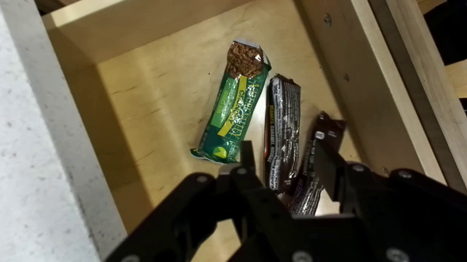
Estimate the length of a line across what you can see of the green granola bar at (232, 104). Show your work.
Physical size: about 13.2 cm
Edges: (211, 161), (256, 44)
Size in the image = sqrt((256 - 211)^2 + (161 - 44)^2) = 125 px
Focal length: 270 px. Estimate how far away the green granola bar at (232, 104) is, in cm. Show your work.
Depth = focal length * physical size / size in the image = 270 * 13.2 / 125 = 28.5 cm
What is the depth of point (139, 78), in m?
0.299
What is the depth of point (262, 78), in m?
0.275
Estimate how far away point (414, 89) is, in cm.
19.7
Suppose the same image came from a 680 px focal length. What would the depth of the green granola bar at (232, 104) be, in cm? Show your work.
Depth = focal length * physical size / size in the image = 680 * 13.2 / 125 = 71.8 cm
